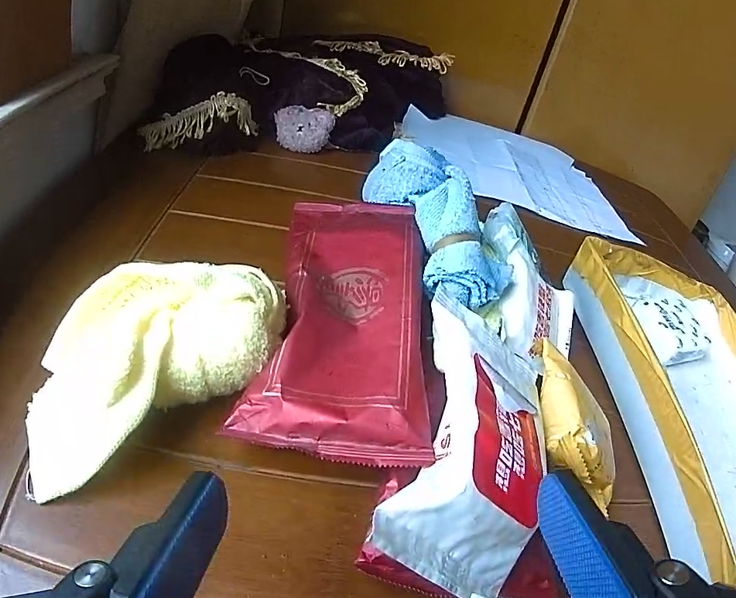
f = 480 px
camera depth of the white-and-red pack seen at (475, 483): 0.141m.
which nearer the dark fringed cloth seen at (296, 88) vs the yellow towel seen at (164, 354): The yellow towel.
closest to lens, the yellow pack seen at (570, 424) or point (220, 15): The yellow pack seen at (570, 424).
